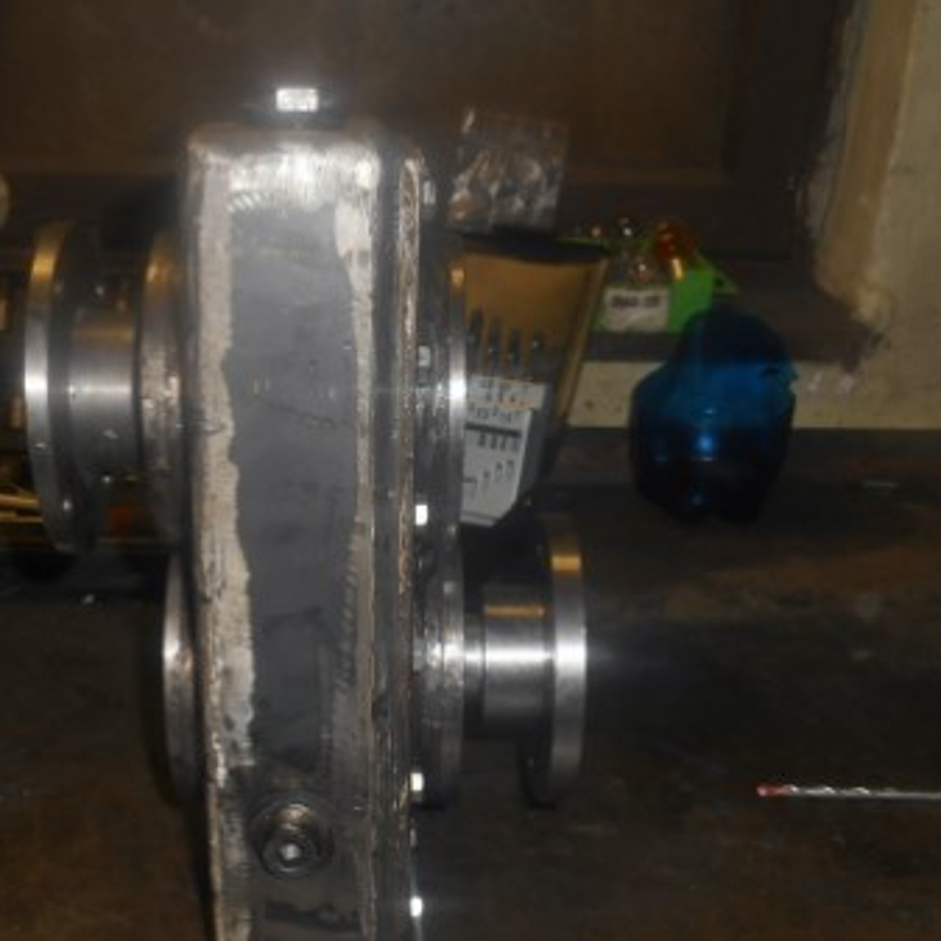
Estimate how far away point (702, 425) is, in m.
0.625
